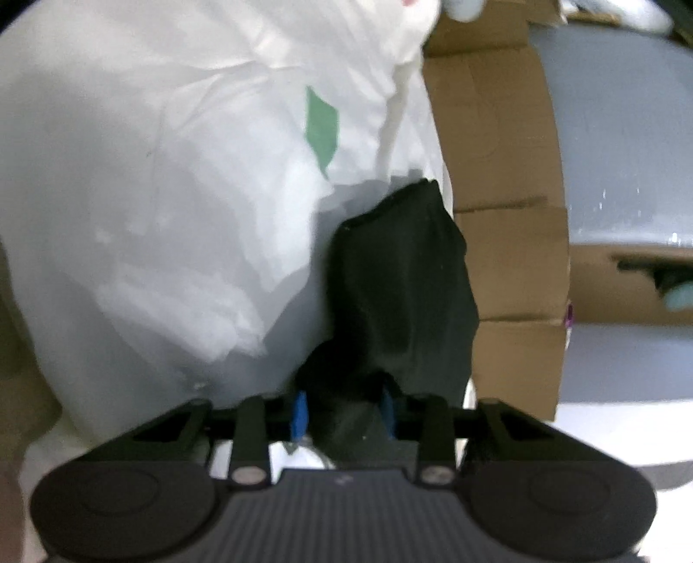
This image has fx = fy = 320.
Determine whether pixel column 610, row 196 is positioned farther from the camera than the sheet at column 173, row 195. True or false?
True.
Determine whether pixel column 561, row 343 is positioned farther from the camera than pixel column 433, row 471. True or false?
True.
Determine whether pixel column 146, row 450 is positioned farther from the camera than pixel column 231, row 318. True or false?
False.
